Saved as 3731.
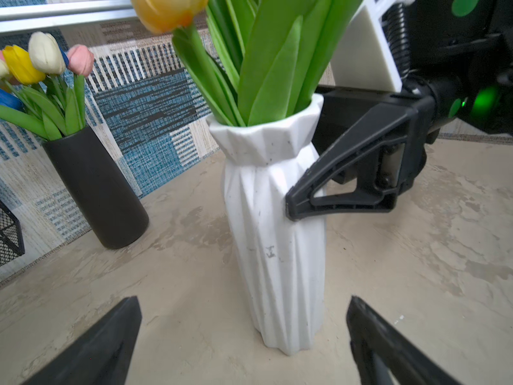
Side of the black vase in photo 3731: left.
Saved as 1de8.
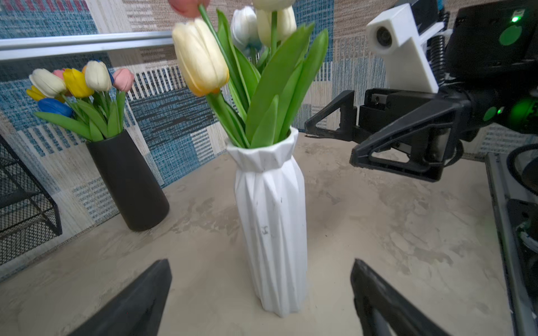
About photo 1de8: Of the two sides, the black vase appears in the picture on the left.
